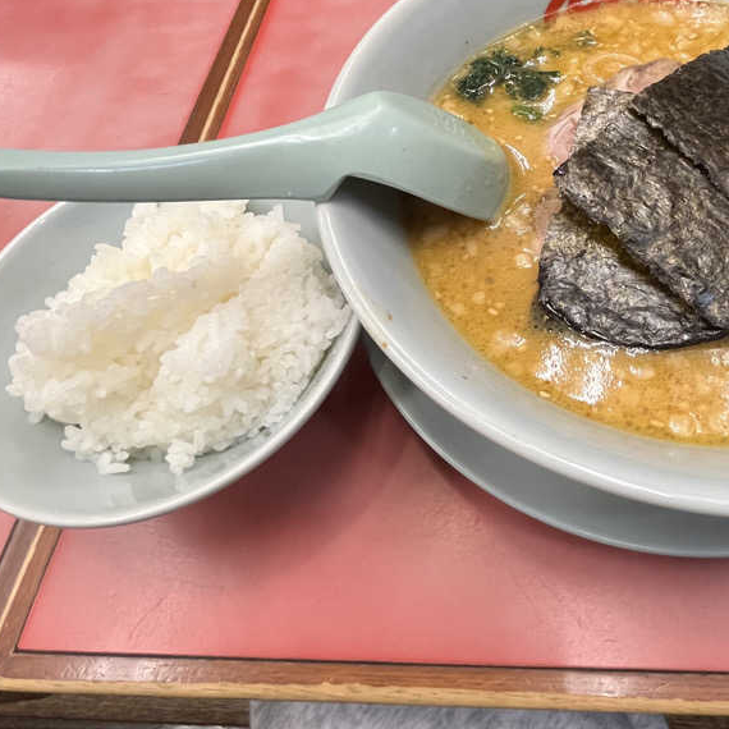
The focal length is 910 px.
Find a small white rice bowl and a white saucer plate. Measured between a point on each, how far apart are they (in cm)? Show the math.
Small white rice bowl: at (180, 337), depth ≈ 28.6 cm
White saucer plate: at (592, 500), depth ≈ 27.3 cm
Difference across the image ≈ 13.7 cm
Depth difference = 28.6 - 27.3 = 1.3 cm
Total distance = √(difference across the image² + depth difference²) = √(13.7² + 1.3²) = 13.8 cm
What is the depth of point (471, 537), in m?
0.29
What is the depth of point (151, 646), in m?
0.27
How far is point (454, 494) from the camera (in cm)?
29.6
